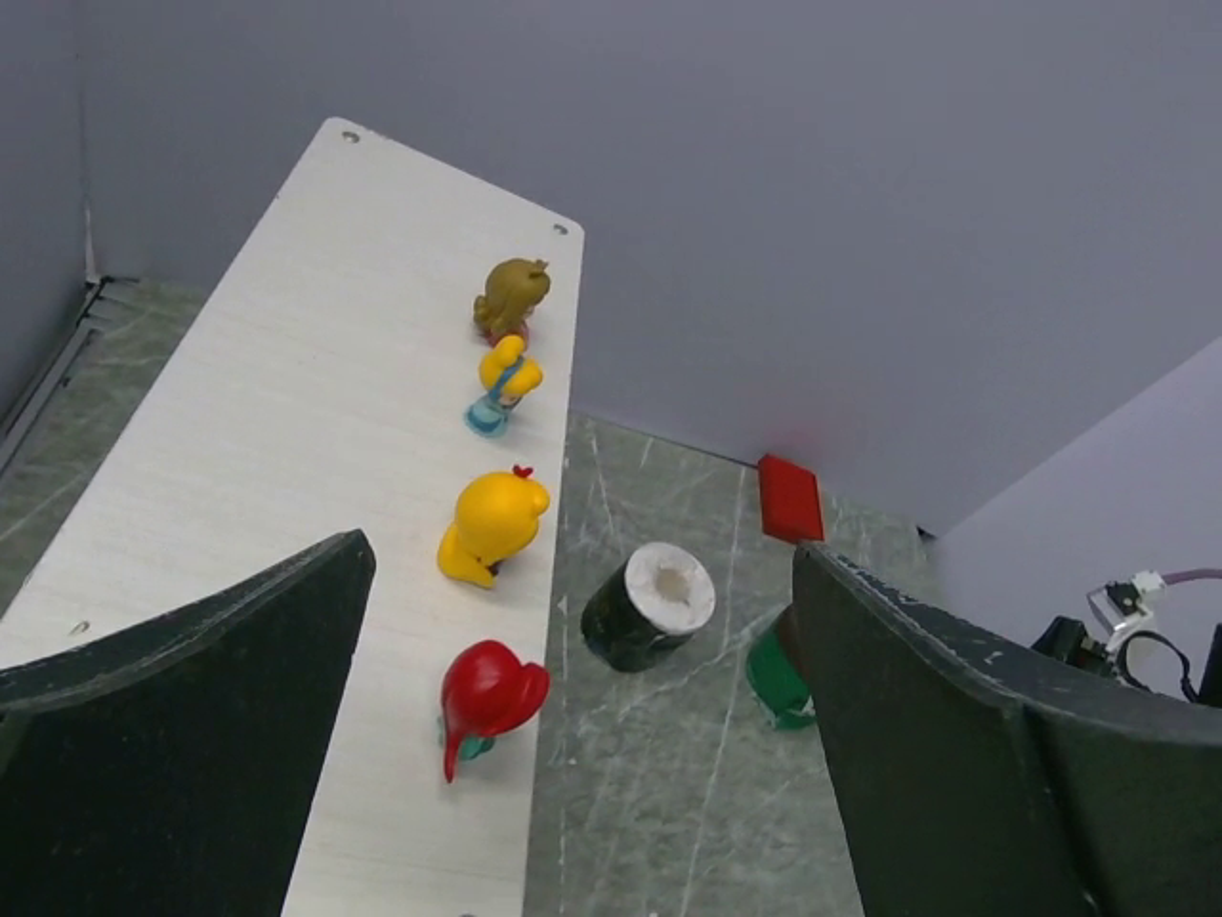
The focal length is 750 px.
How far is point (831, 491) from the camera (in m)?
1.127
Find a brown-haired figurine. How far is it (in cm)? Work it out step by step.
Location: (516, 287)
Edges: (486, 289), (533, 310)
Span in the image = sqrt((533 - 486)^2 + (310 - 289)^2) = 51 px
Real span: about 2.9 cm
Depth = focal length * real span / span in the image = 750 * 2.9 / 51 = 42.6 cm
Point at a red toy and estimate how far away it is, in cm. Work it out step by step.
Location: (493, 692)
Edges: (449, 667), (502, 733)
Span in the image = sqrt((502 - 449)^2 + (733 - 667)^2) = 85 px
Real span: about 3.1 cm
Depth = focal length * real span / span in the image = 750 * 3.1 / 85 = 27.4 cm
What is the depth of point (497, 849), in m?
0.280
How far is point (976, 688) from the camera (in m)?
0.075
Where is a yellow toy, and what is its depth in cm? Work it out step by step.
Location: (499, 511)
Edges: (469, 581), (518, 467)
Span in the image = sqrt((518 - 469)^2 + (581 - 467)^2) = 124 px
Real span: about 5.7 cm
Depth = focal length * real span / span in the image = 750 * 5.7 / 124 = 34.5 cm
